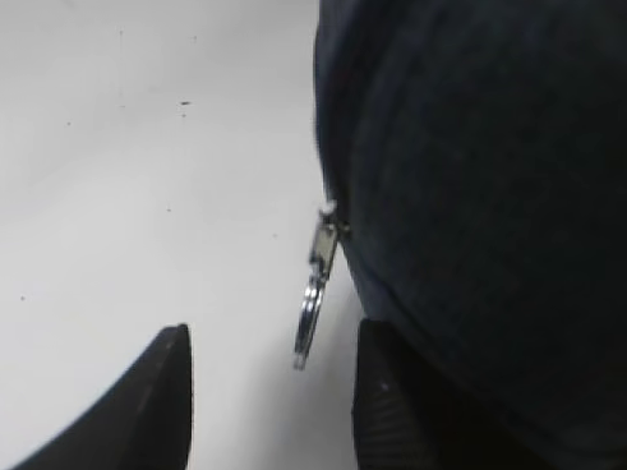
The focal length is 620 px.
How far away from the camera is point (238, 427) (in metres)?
0.180

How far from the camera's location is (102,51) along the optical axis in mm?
256

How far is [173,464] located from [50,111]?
7.28 inches

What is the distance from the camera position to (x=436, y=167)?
69 mm

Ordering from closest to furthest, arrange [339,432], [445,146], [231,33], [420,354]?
1. [445,146]
2. [420,354]
3. [339,432]
4. [231,33]

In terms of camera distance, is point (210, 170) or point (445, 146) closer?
point (445, 146)

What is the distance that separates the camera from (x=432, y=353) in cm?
9.5

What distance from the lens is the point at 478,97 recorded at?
0.062 meters

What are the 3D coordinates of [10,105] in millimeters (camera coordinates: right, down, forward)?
(-121, -52, 246)

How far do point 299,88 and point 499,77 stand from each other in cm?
18.4

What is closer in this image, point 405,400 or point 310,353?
point 405,400

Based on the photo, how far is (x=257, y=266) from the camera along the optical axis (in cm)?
20.4

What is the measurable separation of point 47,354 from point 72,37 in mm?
139

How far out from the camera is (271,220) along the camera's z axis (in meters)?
0.211

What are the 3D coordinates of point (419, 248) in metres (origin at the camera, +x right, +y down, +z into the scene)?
(0.013, 0.002, 0.079)

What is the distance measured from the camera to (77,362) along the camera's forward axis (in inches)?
7.59

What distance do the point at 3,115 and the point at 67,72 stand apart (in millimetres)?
31

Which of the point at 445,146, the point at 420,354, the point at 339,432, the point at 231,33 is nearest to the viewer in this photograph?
the point at 445,146

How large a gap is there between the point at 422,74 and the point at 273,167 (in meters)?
0.157

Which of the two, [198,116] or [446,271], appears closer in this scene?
[446,271]

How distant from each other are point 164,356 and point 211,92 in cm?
16.1

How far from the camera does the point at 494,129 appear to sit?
6.2 centimetres

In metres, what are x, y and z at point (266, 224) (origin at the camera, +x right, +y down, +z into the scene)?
(-0.016, -0.004, 0.211)
